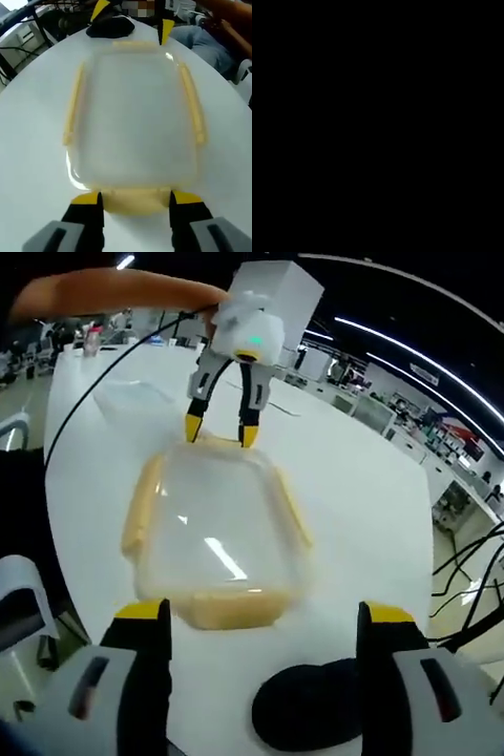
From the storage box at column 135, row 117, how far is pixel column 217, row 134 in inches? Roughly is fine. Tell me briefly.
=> The distance is about 4 inches.
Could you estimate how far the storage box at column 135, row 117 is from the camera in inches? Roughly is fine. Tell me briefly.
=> That's 6 inches.
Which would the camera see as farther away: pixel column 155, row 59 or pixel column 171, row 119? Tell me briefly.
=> I'd go with pixel column 155, row 59.
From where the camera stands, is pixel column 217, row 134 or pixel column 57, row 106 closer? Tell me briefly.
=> Pixel column 217, row 134 is nearer.
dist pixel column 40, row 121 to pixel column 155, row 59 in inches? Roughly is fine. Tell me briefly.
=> Roughly 8 inches.
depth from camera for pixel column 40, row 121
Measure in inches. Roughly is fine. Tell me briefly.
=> Maybe 6 inches.
